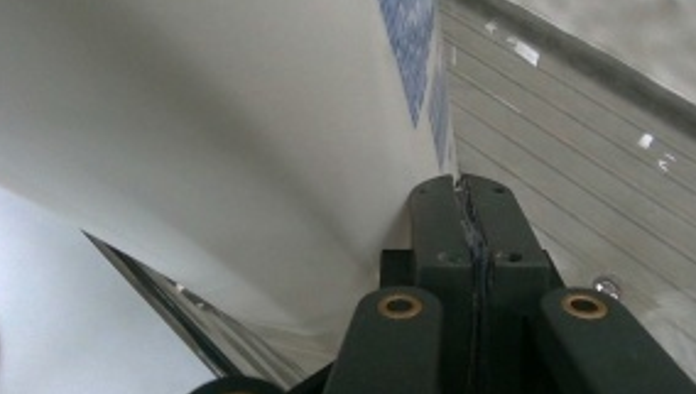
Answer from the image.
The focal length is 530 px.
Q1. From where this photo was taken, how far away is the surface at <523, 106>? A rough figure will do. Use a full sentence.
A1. Seen from the camera, the surface at <523, 106> lies at a depth of 18 cm.

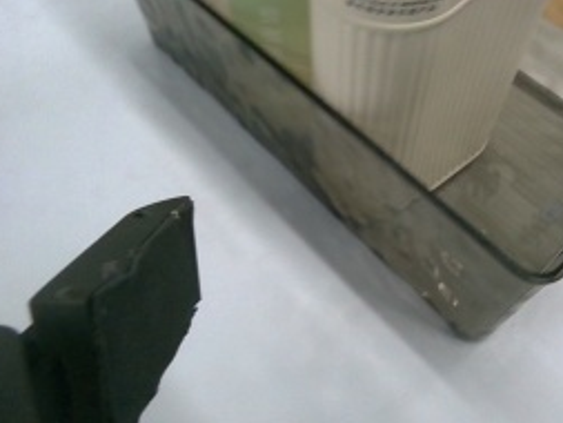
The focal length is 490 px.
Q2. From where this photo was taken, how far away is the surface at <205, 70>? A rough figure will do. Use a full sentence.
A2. Seen from the camera, the surface at <205, 70> lies at a depth of 26 cm.

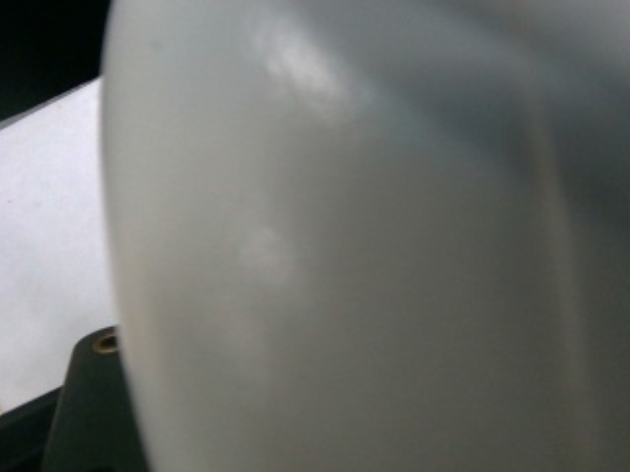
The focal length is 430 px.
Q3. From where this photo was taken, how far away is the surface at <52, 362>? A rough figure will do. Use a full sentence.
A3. Seen from the camera, the surface at <52, 362> lies at a depth of 23 cm.

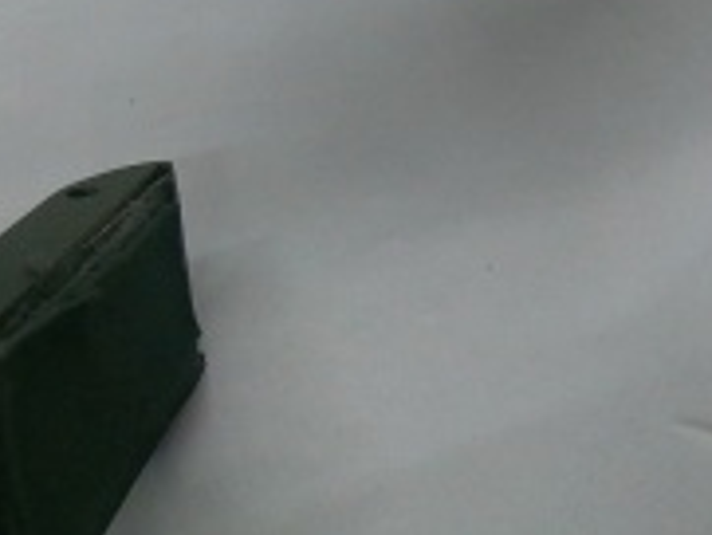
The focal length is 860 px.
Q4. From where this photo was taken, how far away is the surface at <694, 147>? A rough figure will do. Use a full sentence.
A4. Seen from the camera, the surface at <694, 147> lies at a depth of 11 cm.

